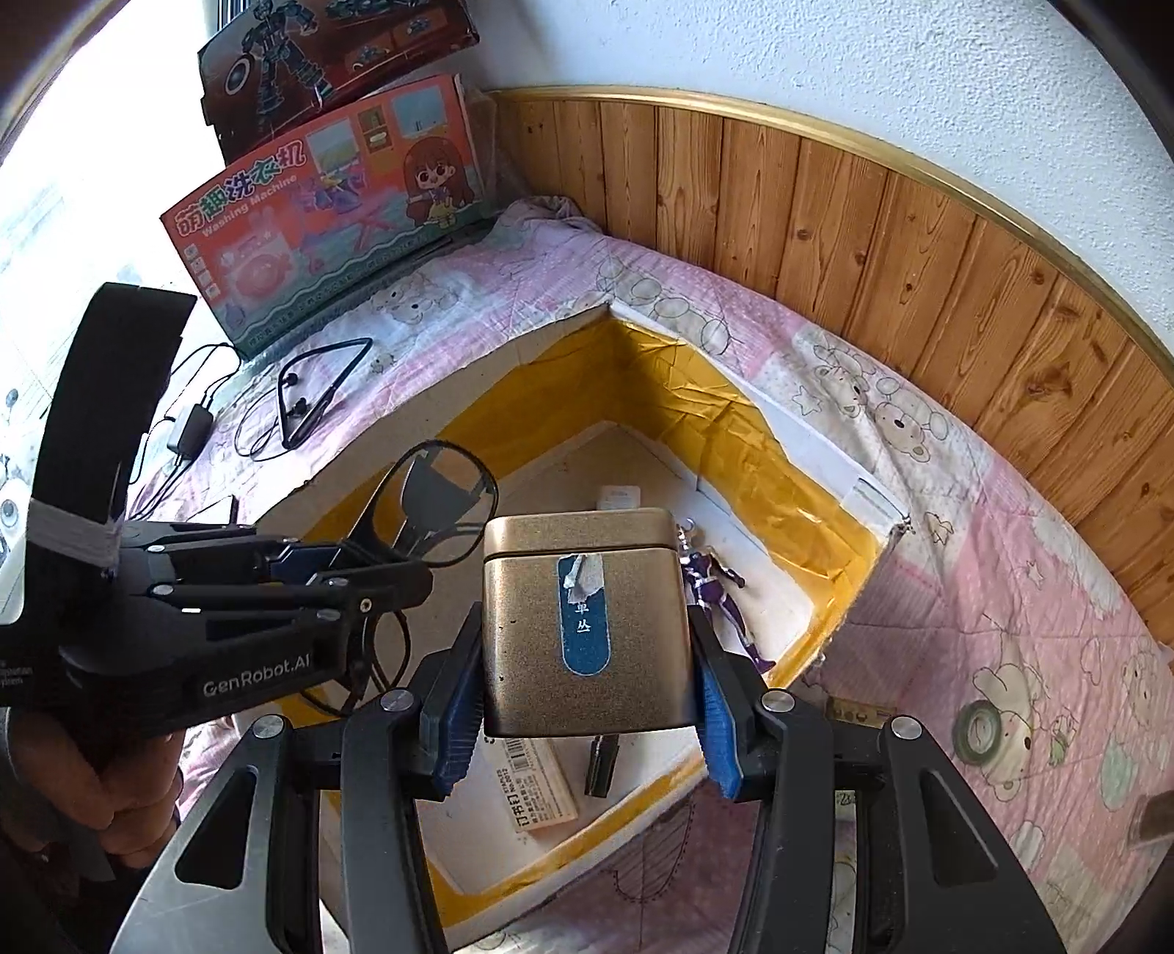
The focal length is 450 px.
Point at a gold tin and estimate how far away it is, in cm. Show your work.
Position in the image: (585, 630)
Edge pixels: (483, 629), (686, 617)
Size in pixels = sqrt((686 - 483)^2 + (629 - 617)^2) = 203 px
True size: about 4.4 cm
Depth = focal length * true size / size in pixels = 450 * 4.4 / 203 = 9.8 cm
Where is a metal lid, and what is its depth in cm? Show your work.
Position in the image: (580, 531)
Edge pixels: (485, 537), (675, 528)
Size in pixels = sqrt((675 - 485)^2 + (537 - 528)^2) = 190 px
True size: about 4.4 cm
Depth = focal length * true size / size in pixels = 450 * 4.4 / 190 = 10.4 cm
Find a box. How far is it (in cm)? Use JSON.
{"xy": [373, 180], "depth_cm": 49.2}
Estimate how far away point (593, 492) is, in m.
0.335
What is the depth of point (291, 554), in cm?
15.1
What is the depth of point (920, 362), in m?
0.360
